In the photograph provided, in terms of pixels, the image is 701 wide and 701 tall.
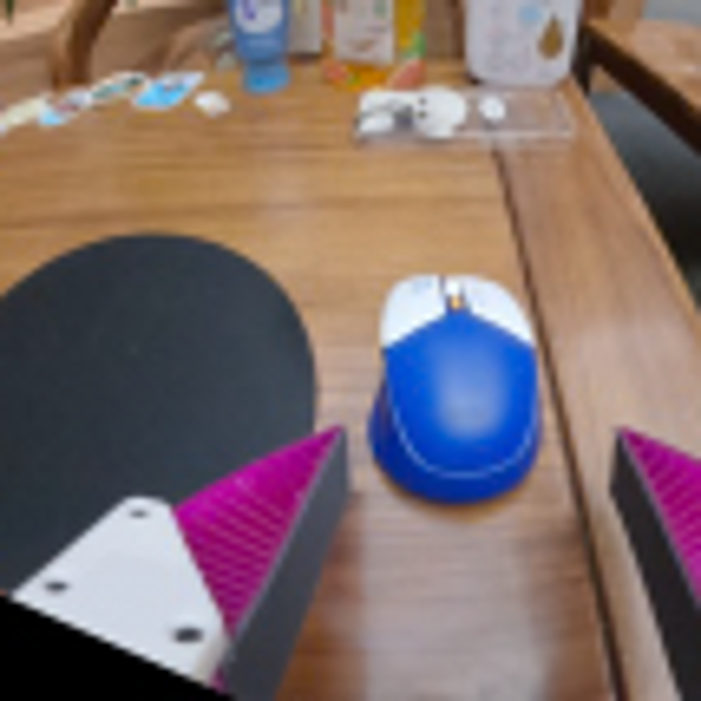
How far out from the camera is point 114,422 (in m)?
0.239

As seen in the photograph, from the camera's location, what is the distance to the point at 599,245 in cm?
28.1

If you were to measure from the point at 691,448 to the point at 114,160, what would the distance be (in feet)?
1.304

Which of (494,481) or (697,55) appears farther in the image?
(697,55)

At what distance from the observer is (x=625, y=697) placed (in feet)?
0.493

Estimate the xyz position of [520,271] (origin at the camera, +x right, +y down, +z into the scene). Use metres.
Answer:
(0.085, -0.039, 0.278)

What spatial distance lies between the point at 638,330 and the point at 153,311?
0.236 metres

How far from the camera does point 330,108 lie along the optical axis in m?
0.397

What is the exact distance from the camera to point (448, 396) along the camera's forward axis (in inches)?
7.66

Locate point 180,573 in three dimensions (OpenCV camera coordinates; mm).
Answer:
(-33, 42, 96)

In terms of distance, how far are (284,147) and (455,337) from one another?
0.223 metres

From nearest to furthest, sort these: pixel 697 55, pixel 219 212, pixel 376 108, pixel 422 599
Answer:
pixel 422 599
pixel 219 212
pixel 376 108
pixel 697 55

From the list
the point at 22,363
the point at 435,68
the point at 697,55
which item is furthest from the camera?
the point at 697,55

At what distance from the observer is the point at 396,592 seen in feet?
0.619

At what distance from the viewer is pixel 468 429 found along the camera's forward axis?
19.1 centimetres

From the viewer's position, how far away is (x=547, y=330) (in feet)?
0.821

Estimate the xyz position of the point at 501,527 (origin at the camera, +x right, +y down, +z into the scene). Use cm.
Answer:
(5.1, 6.7, 20.0)

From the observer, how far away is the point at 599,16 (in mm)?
894

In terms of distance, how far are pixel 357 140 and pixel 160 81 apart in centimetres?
22.2

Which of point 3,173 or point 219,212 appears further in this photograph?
point 3,173

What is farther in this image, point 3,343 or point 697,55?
point 697,55

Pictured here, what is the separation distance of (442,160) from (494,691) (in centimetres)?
29.9

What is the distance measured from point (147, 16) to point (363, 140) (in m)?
1.338
